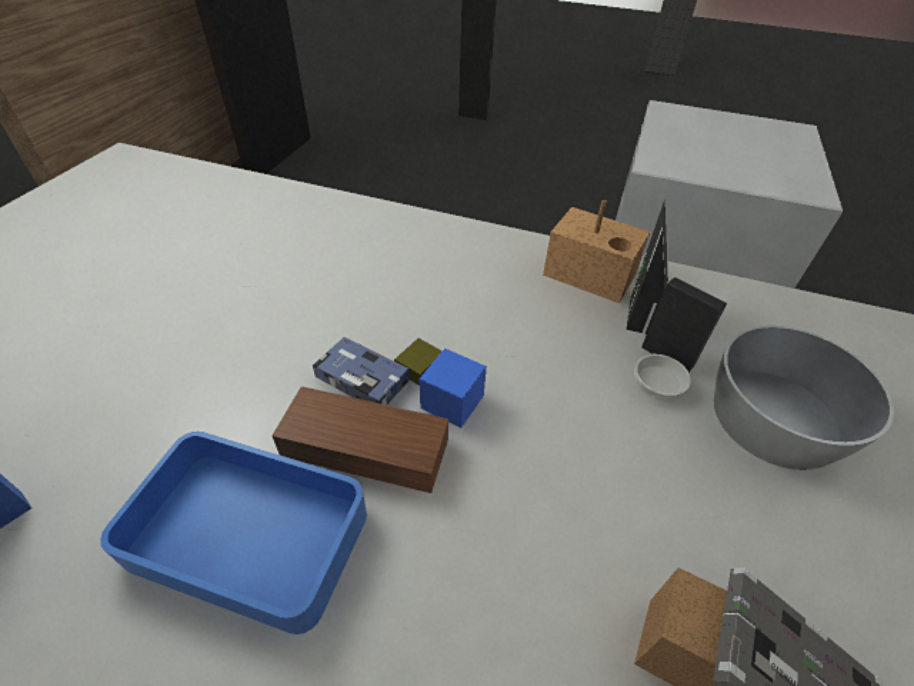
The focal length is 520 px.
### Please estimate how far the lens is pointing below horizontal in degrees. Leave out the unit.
46

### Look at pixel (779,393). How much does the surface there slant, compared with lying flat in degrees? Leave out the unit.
0

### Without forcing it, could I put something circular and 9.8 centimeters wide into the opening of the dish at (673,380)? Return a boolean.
False

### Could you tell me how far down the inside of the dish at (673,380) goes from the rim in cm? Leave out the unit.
1.1

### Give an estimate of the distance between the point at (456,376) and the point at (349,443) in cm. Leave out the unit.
10.4

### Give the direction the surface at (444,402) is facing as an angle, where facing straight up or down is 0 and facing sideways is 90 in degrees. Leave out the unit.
90

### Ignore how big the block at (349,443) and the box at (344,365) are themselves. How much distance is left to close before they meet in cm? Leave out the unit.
1.1

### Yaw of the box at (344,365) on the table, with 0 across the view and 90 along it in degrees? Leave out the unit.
32

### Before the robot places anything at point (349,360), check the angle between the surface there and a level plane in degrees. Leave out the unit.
0

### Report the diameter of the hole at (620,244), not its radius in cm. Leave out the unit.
2.5

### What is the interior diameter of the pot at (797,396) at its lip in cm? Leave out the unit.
12.4

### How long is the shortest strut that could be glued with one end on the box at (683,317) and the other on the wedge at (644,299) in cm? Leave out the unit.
1.0

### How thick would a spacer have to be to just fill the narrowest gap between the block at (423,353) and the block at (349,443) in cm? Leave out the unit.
5.0

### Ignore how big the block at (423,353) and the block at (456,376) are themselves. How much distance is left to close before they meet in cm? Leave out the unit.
1.2

